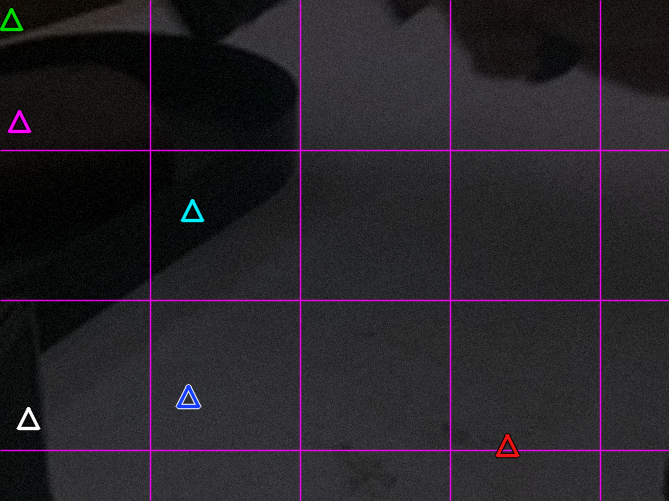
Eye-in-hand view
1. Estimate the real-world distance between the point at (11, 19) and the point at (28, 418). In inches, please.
106.0 in
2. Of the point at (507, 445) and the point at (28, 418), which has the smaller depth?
The point at (28, 418)
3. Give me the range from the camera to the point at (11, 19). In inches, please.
101.6 in
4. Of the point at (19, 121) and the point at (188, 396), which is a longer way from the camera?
The point at (19, 121)
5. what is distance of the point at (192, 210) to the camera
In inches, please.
13.4 in
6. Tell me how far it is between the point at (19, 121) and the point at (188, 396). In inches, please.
6.0 in
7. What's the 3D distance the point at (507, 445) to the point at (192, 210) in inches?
5.6 in
